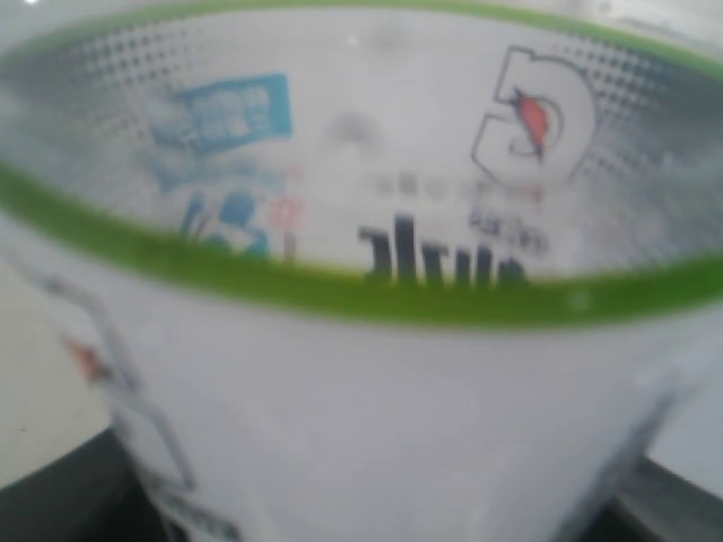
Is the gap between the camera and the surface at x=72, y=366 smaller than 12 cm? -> Nope.
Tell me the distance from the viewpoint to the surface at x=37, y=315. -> Approximately 23.8 cm.
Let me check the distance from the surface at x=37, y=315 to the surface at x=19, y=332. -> Approximately 1.0 cm.
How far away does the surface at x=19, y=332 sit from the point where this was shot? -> Approximately 23.1 cm.
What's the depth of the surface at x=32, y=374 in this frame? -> Approximately 21.5 cm.
